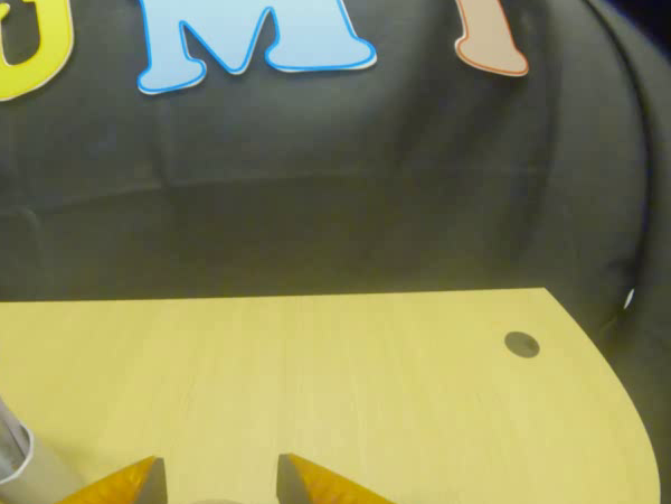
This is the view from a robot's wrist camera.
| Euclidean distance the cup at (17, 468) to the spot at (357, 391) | 33.9 centimetres |
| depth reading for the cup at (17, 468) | 13.4 centimetres |
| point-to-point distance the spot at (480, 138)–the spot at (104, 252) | 68.9 centimetres |
